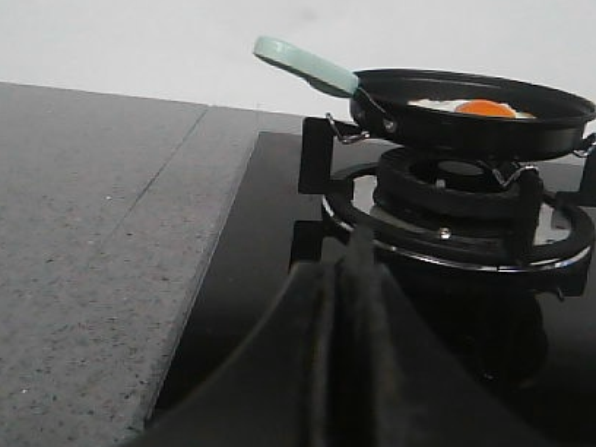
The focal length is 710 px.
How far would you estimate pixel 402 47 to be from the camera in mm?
706

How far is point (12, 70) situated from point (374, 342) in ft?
2.388

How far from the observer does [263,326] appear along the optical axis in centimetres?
10.3

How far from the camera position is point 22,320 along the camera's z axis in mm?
329

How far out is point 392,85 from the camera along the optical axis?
50.6 cm

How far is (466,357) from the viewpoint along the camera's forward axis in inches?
12.74

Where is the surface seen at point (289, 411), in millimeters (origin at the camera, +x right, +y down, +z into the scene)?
(-1, 19, 76)

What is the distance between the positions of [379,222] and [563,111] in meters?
0.155

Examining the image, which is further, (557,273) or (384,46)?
(384,46)

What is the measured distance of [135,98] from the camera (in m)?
0.740

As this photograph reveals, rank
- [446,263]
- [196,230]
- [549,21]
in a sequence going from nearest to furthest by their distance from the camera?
[446,263] < [196,230] < [549,21]

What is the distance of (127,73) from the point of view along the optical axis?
2.402 ft

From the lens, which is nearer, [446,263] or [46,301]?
[46,301]

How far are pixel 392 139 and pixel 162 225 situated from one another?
0.482ft

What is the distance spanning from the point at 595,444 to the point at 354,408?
0.217 m

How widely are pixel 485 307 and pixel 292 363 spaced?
298 millimetres

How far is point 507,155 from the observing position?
0.388m

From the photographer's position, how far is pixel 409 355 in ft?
0.295

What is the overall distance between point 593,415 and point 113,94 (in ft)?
1.923

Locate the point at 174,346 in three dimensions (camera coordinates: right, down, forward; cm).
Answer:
(-5.2, 5.2, 31.6)

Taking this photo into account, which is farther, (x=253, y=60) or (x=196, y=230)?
(x=253, y=60)

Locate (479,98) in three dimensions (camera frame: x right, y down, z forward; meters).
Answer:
(0.135, -0.092, 0.517)

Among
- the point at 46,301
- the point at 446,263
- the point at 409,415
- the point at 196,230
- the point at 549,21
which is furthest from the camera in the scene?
the point at 549,21
